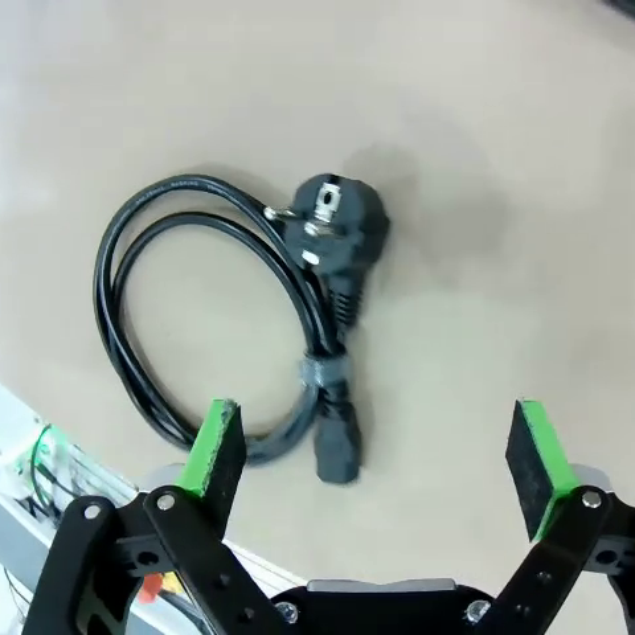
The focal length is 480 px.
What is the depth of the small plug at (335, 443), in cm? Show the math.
Real size ≈ 2.1 cm
Edges: (315, 443), (360, 443)
Apparent size = 360 − 315 = 45 px
Depth = focal length × real size / apparent size = 480 × 2.1 / 45 = 22.4 cm
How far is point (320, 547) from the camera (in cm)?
27.4
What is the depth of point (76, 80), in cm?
22.0
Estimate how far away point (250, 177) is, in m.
0.207
